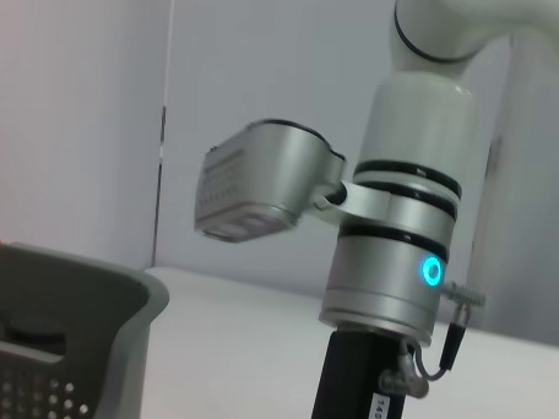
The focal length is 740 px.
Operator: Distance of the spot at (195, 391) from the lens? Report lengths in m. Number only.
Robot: 0.677
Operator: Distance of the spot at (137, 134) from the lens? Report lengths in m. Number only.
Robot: 0.868
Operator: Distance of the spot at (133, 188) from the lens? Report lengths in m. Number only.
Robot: 0.880
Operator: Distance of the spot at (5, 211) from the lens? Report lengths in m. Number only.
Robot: 0.661
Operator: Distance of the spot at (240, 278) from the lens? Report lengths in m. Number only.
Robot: 0.958
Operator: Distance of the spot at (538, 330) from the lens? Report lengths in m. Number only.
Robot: 0.943
